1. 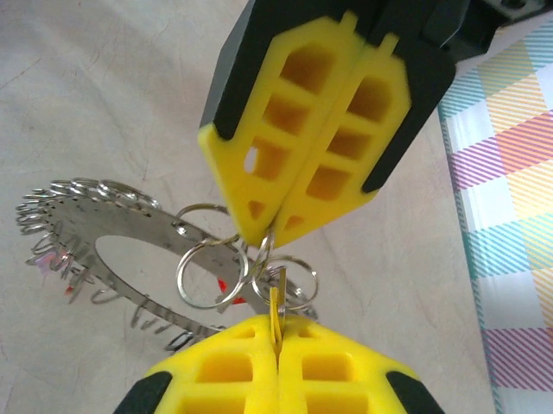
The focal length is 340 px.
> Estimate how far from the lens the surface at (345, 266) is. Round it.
Roughly 43 cm from the viewpoint.
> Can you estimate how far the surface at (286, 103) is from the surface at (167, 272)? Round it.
Approximately 26 cm.
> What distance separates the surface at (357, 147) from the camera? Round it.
Roughly 9 cm from the viewpoint.
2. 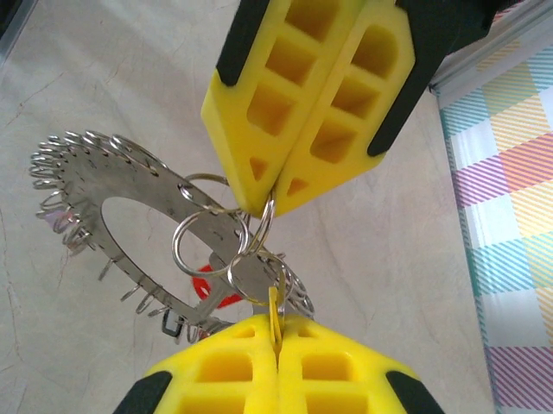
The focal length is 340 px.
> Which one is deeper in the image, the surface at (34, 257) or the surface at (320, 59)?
Probably the surface at (34, 257).
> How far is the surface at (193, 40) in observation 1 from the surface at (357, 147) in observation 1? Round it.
39 cm
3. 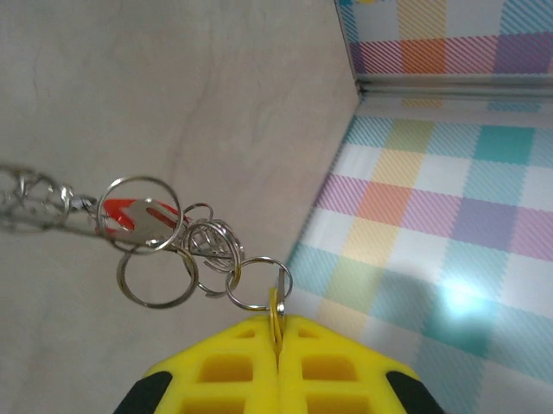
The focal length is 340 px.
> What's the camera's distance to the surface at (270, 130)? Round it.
Roughly 51 cm.
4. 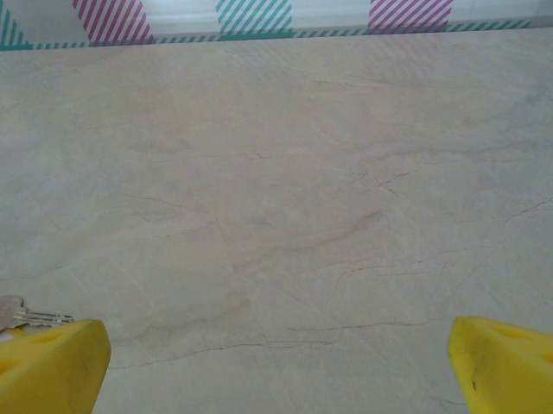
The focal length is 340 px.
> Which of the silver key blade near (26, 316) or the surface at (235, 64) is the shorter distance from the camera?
The silver key blade near (26, 316) is closer to the camera.
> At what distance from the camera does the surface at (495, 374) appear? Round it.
It's about 8 cm away.
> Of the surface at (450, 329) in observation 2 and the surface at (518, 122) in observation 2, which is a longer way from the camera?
The surface at (518, 122) in observation 2 is more distant.
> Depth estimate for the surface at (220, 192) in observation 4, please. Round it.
23 cm or so.
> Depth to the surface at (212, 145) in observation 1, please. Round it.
Roughly 8 cm.
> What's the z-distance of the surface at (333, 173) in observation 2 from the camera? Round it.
Maybe 9 cm.
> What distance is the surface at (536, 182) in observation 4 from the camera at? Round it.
21 cm, roughly.
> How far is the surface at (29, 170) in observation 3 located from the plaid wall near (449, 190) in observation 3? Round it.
About 65 cm.
